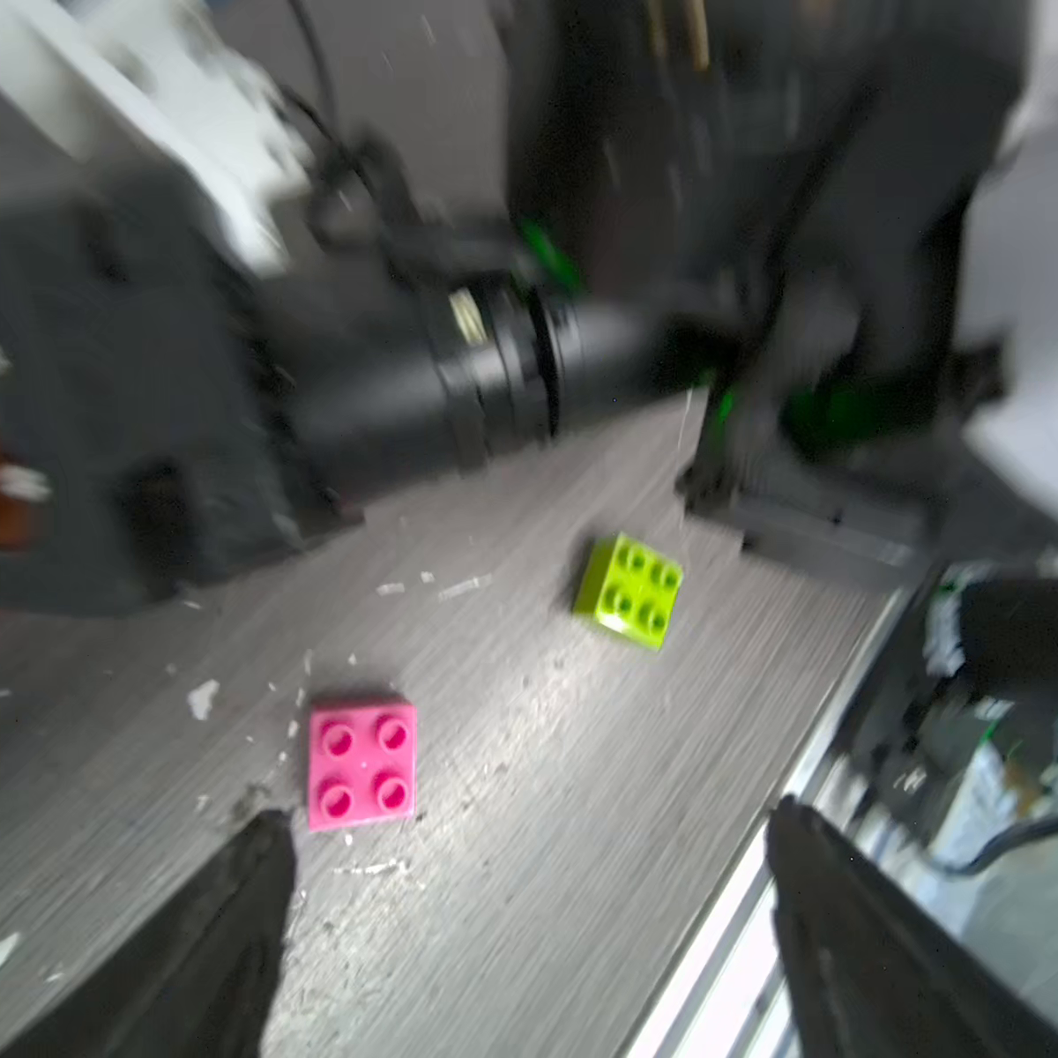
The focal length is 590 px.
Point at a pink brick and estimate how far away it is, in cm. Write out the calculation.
Pixel: (361, 765)
Endpoints: (308, 759), (416, 759)
Span in pixels = 416 - 308 = 108 px
Physical span ≈ 3.2 cm
Distance = focal length × physical span / span in pixels = 590 × 3.2 / 108 = 17.5 cm
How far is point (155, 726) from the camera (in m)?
0.177
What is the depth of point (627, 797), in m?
0.235
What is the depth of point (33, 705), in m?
0.166
